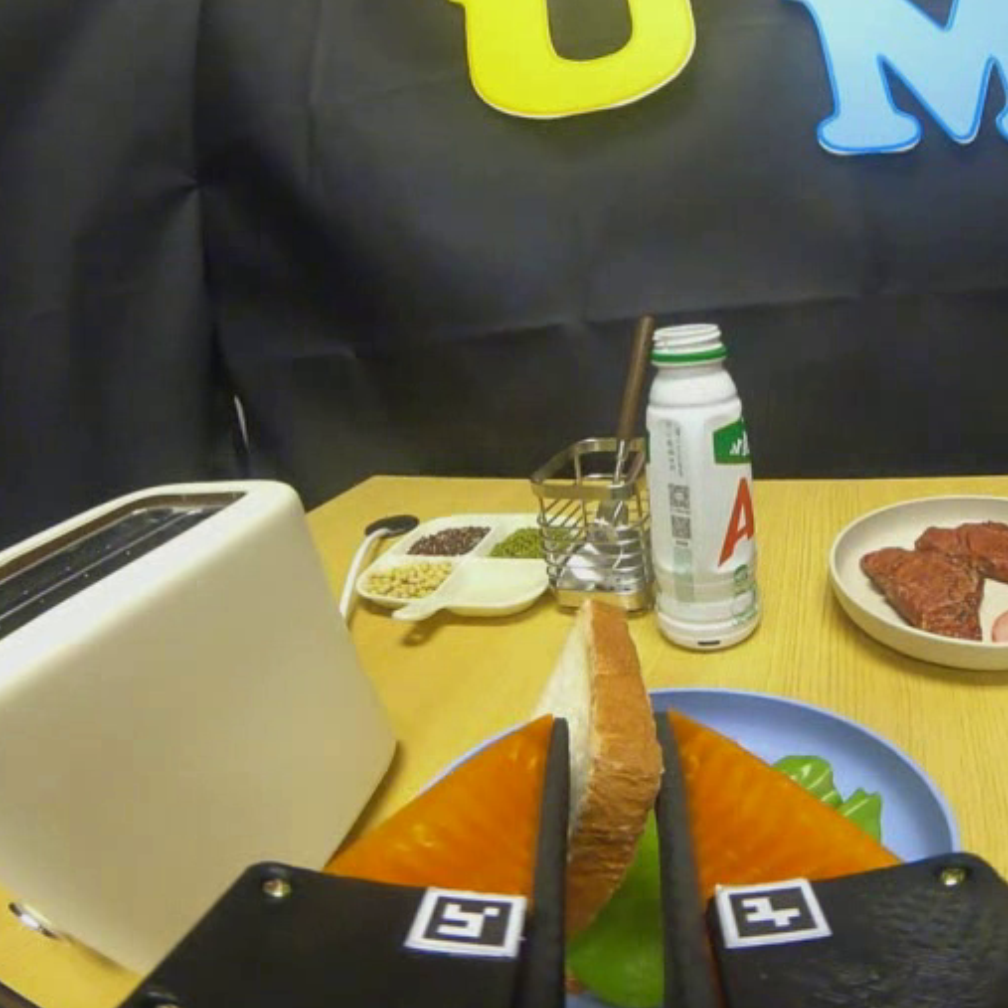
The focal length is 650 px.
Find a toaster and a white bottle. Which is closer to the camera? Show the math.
Toaster: at (106, 708), depth ≈ 13.0 cm
White bottle: at (698, 474), depth ≈ 33.7 cm
Depths: 13.0 < 33.7
Closer: toaster
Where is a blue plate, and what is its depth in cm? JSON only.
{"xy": [768, 722], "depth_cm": 26.6}
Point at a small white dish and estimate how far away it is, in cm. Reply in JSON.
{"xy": [891, 523], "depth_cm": 45.0}
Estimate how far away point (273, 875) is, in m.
0.06
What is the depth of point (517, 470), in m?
0.78
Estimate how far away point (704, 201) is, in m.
0.62
